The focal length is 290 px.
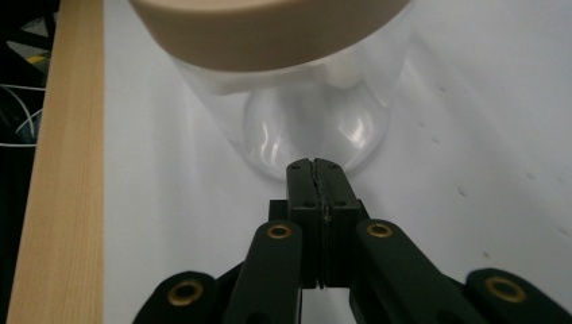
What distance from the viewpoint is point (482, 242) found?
0.113 m

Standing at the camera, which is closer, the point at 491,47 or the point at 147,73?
the point at 491,47

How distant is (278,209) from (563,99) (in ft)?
0.464

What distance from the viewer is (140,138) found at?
169 millimetres

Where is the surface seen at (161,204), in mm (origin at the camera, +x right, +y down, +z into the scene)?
(-63, 22, 148)

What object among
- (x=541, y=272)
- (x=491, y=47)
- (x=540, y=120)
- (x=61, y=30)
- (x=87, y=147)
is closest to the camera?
(x=541, y=272)

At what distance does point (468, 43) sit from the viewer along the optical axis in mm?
154

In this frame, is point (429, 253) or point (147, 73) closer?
point (429, 253)

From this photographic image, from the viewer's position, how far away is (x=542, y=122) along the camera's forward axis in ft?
0.423

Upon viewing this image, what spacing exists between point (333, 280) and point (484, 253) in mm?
73

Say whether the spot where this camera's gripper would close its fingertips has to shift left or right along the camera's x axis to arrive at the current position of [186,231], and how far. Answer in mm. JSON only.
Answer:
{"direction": "left", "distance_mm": 56}

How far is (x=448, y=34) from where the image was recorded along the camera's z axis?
0.524 feet

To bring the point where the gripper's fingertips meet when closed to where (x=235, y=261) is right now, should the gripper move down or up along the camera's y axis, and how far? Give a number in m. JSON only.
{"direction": "down", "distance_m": 0.035}

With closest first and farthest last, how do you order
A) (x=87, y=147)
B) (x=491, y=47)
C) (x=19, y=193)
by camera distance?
(x=491, y=47), (x=87, y=147), (x=19, y=193)

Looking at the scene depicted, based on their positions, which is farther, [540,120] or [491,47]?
[491,47]

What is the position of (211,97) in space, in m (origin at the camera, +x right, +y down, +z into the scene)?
(-0.043, -0.037, 0.171)

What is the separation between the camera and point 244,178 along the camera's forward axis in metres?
0.146

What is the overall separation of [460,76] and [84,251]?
0.211 metres

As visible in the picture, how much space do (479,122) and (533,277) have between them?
6.7cm

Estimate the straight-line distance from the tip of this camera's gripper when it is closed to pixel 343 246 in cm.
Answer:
4.0

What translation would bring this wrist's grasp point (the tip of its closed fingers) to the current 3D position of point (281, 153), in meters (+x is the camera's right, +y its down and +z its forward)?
(-0.011, -0.011, 0.031)

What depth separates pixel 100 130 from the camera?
19.2 centimetres

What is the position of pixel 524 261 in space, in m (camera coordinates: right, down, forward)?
(0.088, 0.037, 0.108)

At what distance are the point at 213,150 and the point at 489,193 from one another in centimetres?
12.9

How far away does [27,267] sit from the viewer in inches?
6.08

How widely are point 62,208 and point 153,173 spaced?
61mm

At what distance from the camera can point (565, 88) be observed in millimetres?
134
